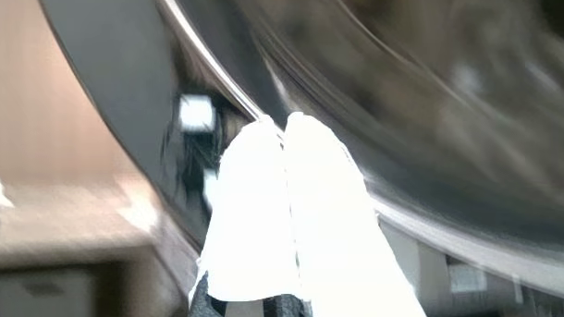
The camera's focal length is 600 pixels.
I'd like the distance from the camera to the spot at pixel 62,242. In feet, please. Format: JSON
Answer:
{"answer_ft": 4.4}
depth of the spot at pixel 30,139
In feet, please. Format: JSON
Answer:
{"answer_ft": 6.1}
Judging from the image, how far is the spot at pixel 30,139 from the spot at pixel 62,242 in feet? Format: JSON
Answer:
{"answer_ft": 2.1}
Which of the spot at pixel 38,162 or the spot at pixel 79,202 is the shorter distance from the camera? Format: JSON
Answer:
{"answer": "spot at pixel 79,202"}
